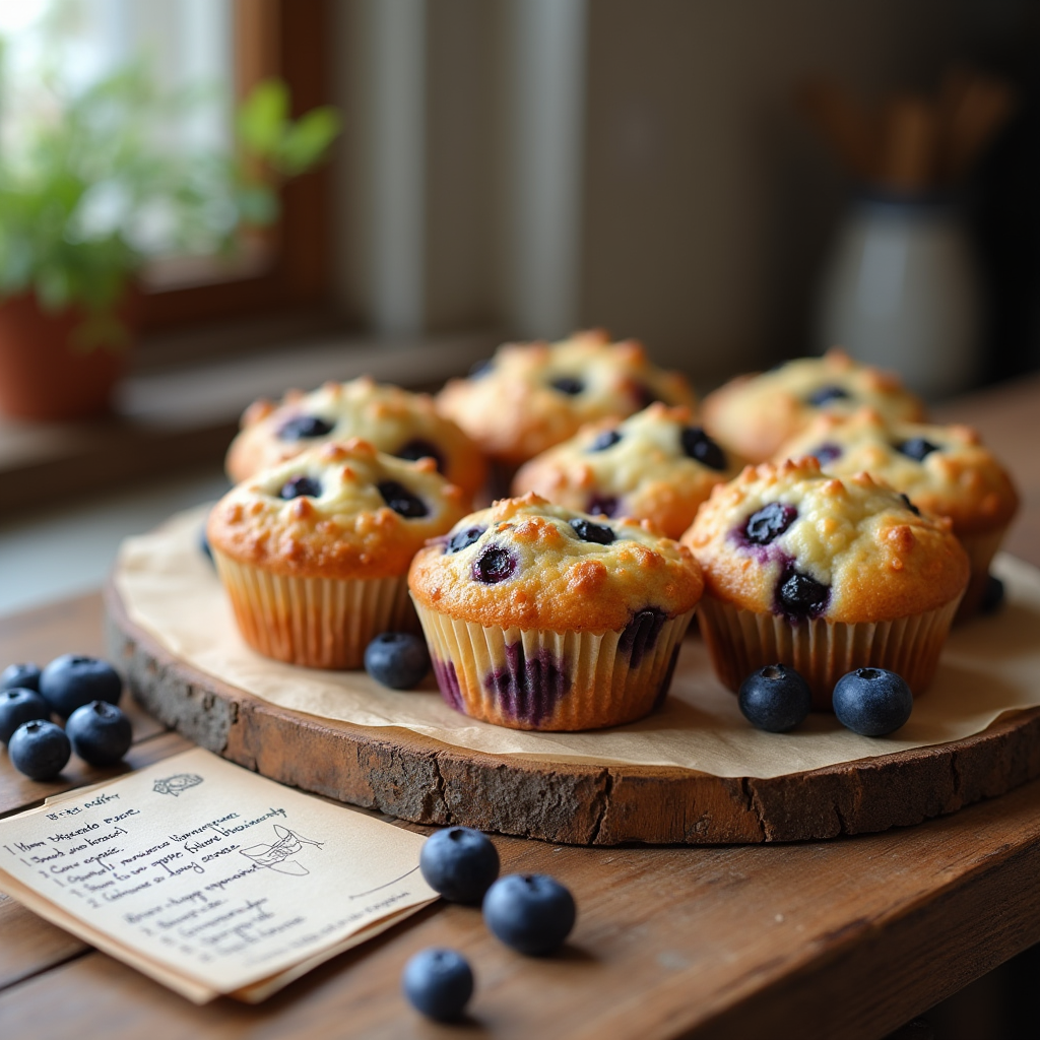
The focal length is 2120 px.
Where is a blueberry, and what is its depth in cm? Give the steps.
Location: (529, 912)
Opposite edges: (483, 897), (573, 926)
Span in pixels = √((573 − 483)² + (926 − 897)²) = 95 px
Physical span ≈ 2.0 cm
Depth = focal length × physical span ÷ span in pixels = 2120 × 2.0 ÷ 95 = 44.6 cm
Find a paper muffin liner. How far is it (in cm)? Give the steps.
Location: (554, 669)
Opposite edges: (435, 669), (672, 672)
Span in pixels = √((672 − 435)² + (672 − 669)²) = 237 px
Physical span ≈ 5.8 cm
Depth = focal length × physical span ÷ span in pixels = 2120 × 5.8 ÷ 237 = 51.9 cm
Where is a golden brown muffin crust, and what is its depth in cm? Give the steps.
Location: (555, 571)
Opposite edges: (410, 567), (700, 575)
Span in pixels = √((700 − 410)² + (575 − 567)²) = 290 px
Physical span ≈ 7.1 cm
Depth = focal length × physical span ÷ span in pixels = 2120 × 7.1 ÷ 290 = 51.9 cm
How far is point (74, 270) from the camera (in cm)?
77.2
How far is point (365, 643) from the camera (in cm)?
56.2
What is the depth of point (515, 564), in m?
0.524
